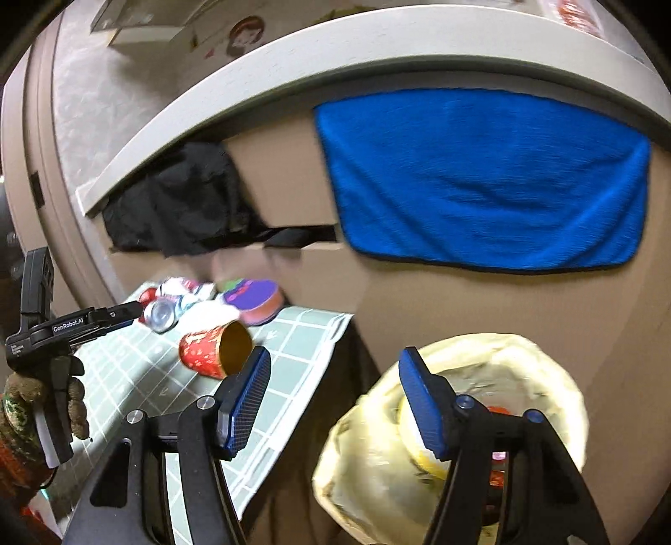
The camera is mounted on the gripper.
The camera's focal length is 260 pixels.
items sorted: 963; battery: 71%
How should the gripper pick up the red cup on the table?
Close the jaws gently around its sides so it doesn't get crushed or roll away.
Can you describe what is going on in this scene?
A black gripper with blue pads is in front of a small table with a checked cloth, where a red and gold cup lies on its side among a can and other items. Beside the table is a bin lined with a pale yellow bag, and cloths hang on the brown surface behind. Another handheld gripper is visible at the left, held by a gloved hand.
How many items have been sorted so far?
963 items
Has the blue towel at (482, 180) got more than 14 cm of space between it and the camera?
yes
